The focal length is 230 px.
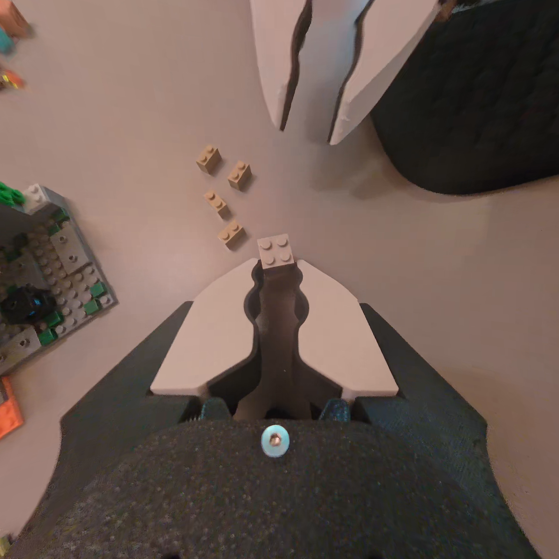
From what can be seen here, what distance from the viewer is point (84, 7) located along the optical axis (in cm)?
21.4

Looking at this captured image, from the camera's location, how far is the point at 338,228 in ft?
0.508

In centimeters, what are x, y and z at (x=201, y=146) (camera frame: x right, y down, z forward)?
(-5.9, -10.0, 17.6)

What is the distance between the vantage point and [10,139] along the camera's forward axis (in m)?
0.189

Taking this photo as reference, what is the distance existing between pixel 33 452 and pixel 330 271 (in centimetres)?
20.9

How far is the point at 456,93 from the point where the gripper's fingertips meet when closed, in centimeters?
15.5

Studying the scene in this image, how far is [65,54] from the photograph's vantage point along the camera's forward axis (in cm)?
20.4

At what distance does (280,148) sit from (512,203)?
0.513ft

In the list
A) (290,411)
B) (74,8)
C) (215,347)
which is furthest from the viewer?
(74,8)

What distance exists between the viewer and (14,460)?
0.139 meters

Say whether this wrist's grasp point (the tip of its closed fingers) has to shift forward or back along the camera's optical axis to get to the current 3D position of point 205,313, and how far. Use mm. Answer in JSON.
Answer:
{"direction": "back", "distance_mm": 56}

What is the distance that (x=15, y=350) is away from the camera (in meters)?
0.145

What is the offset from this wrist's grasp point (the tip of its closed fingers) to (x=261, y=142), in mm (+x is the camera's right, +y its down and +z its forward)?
(-12, -92, 29)

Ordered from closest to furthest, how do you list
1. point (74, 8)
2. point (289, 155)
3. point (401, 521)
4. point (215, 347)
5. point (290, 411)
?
point (401, 521)
point (215, 347)
point (290, 411)
point (289, 155)
point (74, 8)

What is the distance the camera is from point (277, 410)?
0.441 ft

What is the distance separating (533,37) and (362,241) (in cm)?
16.8

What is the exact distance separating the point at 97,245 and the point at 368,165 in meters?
0.198

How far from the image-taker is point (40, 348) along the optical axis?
146 mm

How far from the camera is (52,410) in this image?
143 mm

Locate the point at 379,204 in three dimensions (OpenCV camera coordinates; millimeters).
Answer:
(67, -50, 156)

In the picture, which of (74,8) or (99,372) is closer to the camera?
(99,372)

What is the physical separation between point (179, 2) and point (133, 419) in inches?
12.62

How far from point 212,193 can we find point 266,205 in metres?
0.037

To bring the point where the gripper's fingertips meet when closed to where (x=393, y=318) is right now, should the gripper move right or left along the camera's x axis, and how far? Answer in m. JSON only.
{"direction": "right", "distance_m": 0.070}

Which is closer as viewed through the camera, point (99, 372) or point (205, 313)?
point (205, 313)

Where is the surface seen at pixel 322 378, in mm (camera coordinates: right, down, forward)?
(12, 28, 66)

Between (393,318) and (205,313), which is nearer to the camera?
(205,313)
